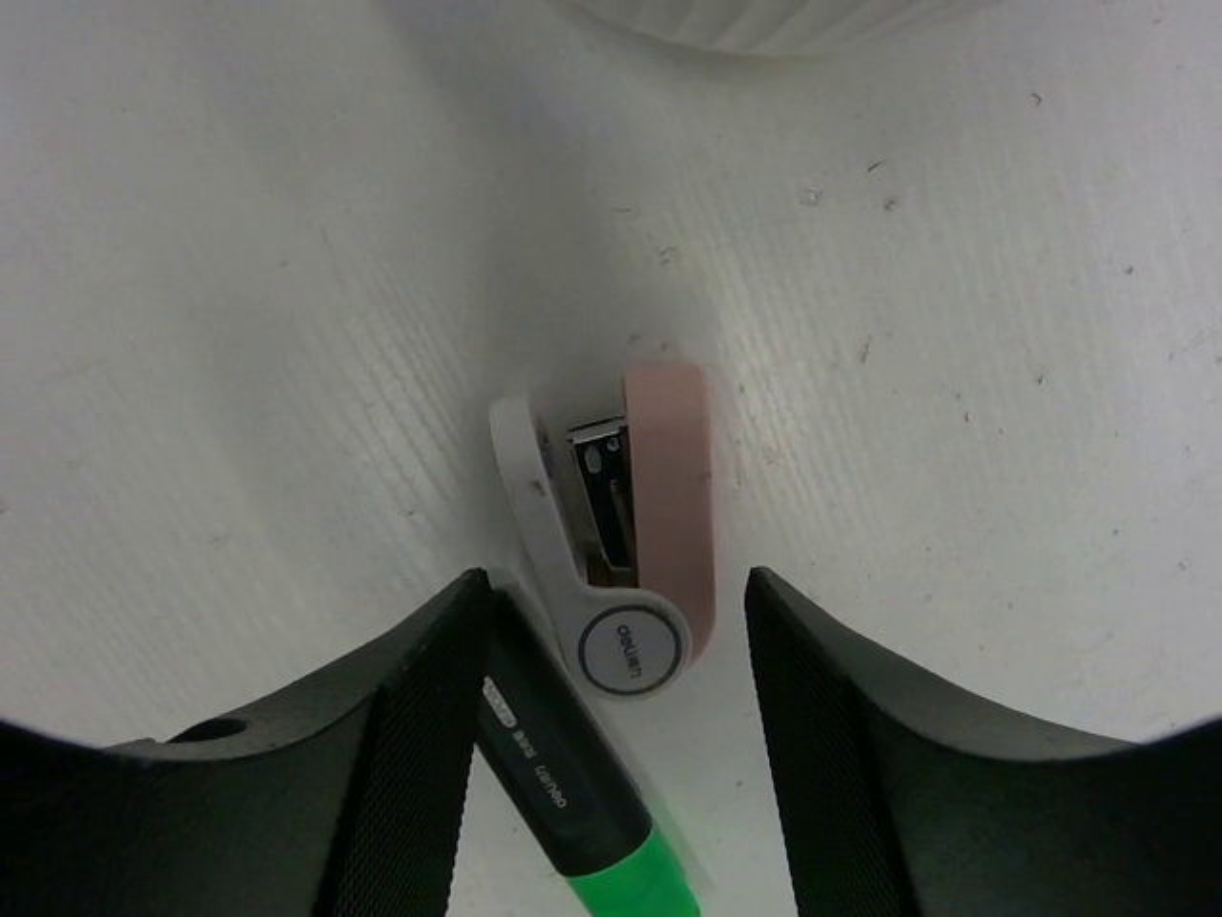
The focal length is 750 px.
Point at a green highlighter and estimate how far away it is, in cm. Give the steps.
Pixel: (548, 755)
Opposite edges: (518, 807), (610, 749)
Size in the image = sqrt((610 - 518)^2 + (807 - 749)^2) = 109 px
Physical size ≈ 2.6 cm
Distance from the camera = focal length * physical size / size in the image = 750 * 2.6 / 109 = 17.9 cm
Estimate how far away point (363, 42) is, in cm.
13.4
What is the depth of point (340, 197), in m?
0.143
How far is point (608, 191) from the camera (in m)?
0.145
